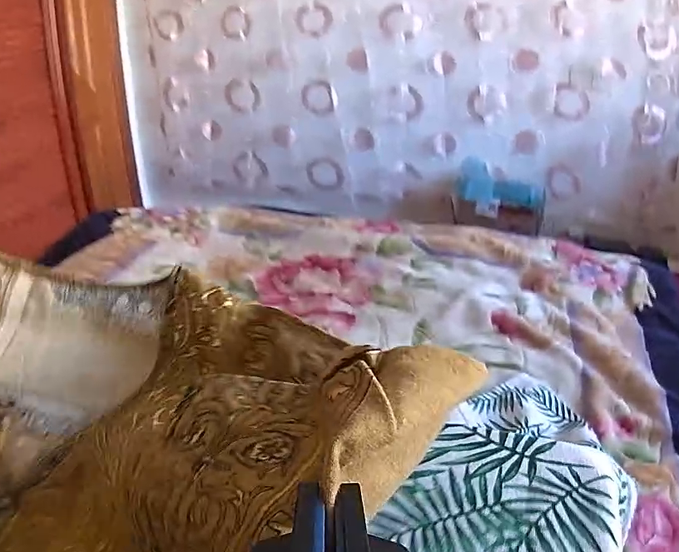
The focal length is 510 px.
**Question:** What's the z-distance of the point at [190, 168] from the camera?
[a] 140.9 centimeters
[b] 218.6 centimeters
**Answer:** [b]

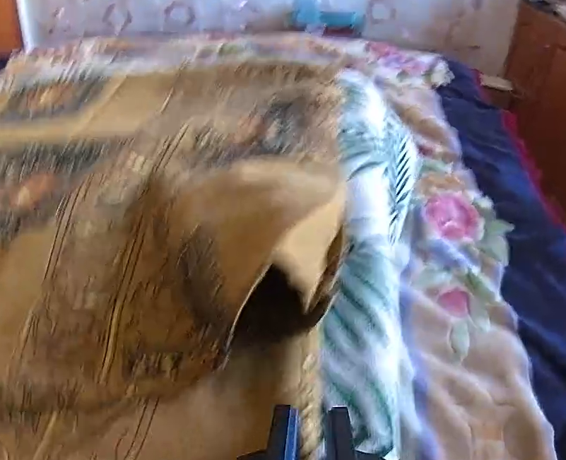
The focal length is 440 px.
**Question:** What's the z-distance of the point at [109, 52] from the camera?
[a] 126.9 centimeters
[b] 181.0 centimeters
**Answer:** [a]

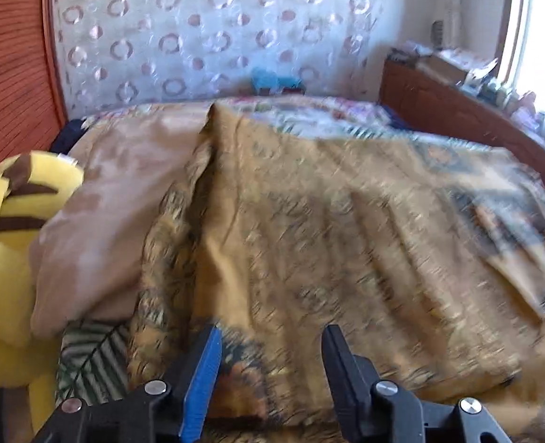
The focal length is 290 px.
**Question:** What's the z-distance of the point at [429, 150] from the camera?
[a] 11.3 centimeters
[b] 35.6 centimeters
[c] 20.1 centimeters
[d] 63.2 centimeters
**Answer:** [b]

